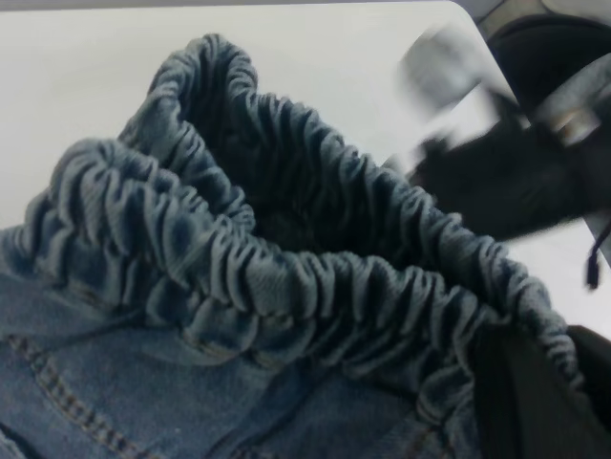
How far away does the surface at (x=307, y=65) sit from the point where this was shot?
477mm
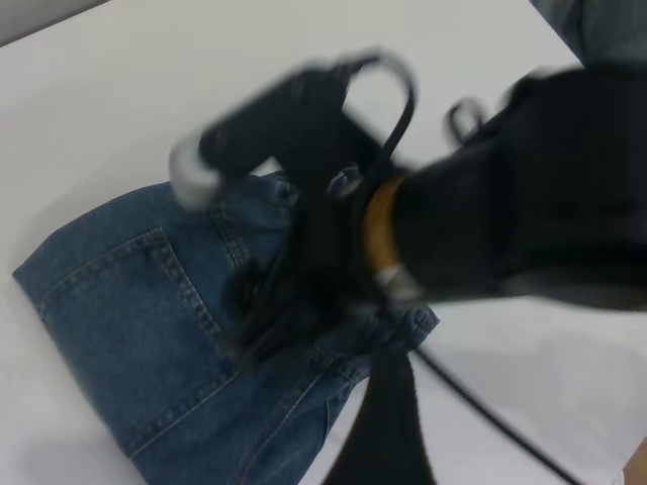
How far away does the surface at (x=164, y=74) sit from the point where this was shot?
495mm
